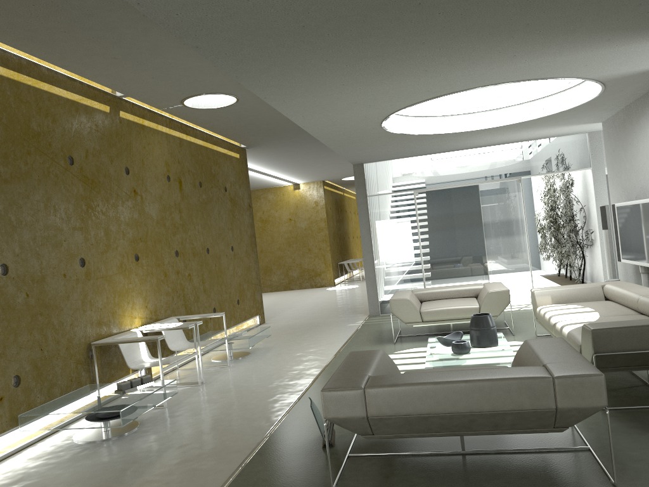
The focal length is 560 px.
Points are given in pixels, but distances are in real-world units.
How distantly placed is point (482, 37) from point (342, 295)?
34.7 ft

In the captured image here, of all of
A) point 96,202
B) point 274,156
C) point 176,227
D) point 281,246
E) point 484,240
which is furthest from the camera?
point 281,246

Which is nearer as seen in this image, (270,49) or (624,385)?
(270,49)

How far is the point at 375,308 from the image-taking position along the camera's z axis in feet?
32.7

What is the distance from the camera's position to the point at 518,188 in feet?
30.7

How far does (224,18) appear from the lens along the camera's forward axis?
3.17 meters

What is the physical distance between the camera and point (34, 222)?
4.90m

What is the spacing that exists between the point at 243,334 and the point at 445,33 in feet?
15.7

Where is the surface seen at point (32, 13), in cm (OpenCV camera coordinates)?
(-216, -170, 415)

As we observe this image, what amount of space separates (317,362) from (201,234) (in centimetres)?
284

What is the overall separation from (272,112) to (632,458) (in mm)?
6247

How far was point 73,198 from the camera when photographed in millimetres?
5461

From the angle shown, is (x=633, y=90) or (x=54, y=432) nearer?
(x=54, y=432)

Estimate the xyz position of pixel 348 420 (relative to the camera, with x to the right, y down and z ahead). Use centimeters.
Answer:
(13, 97, 310)

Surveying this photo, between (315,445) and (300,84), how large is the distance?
2.81m

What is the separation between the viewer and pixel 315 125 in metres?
6.30

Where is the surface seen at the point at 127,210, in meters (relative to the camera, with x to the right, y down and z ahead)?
(-2.23, -0.37, 6.38)

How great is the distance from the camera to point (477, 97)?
276 inches

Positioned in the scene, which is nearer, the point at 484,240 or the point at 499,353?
the point at 499,353

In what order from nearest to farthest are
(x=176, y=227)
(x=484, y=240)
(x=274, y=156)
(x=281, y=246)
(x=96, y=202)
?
(x=96, y=202), (x=176, y=227), (x=484, y=240), (x=274, y=156), (x=281, y=246)

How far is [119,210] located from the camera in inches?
245

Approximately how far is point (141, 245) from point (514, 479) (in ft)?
16.2

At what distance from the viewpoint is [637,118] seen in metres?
6.91
